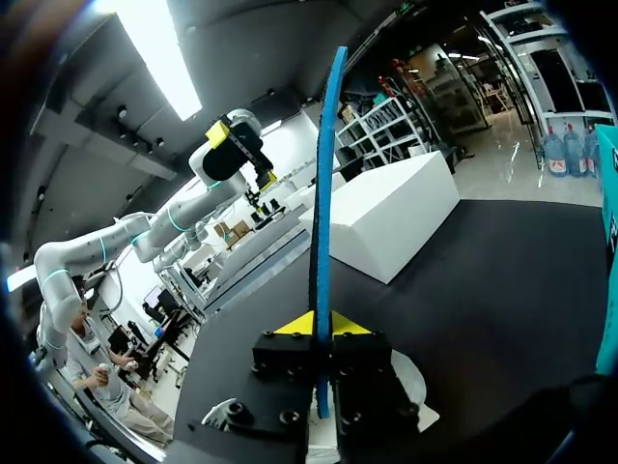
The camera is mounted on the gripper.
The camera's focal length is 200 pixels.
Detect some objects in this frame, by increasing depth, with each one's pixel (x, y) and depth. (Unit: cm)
1. white box: [380, 218], 33.8 cm
2. metal shelf rack: [384, 132], 369.4 cm
3. cardboard box: [231, 237], 404.9 cm
4. cardboard box: [240, 229], 411.1 cm

